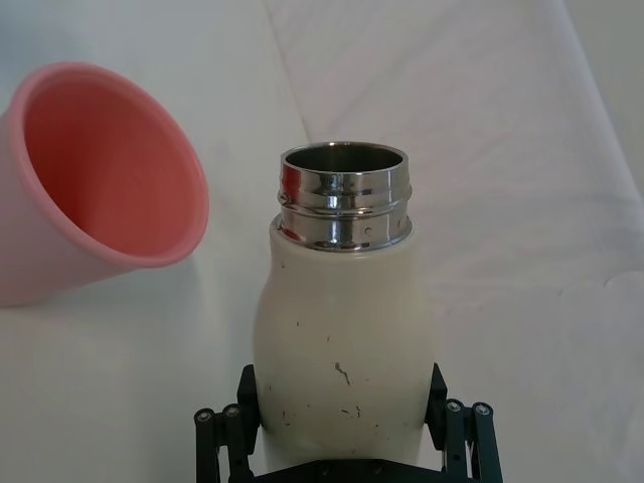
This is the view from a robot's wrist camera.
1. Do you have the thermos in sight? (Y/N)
Y
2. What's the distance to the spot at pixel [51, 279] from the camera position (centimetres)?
That's 12.7 centimeters.
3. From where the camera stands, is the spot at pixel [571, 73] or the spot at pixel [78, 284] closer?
The spot at pixel [78, 284], I think.
